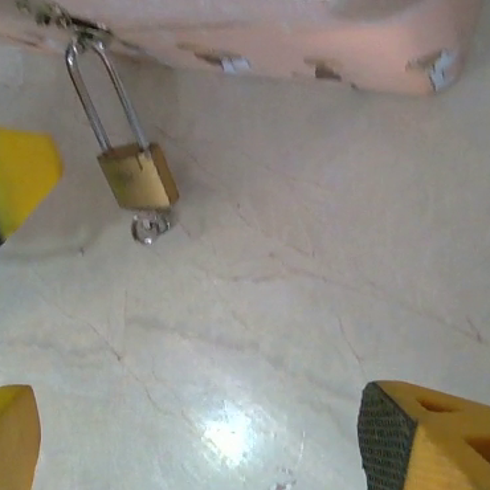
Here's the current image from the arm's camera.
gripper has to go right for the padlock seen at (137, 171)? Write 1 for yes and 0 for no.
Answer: 0
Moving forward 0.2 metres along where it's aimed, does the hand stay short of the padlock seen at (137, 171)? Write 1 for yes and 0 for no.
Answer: 0
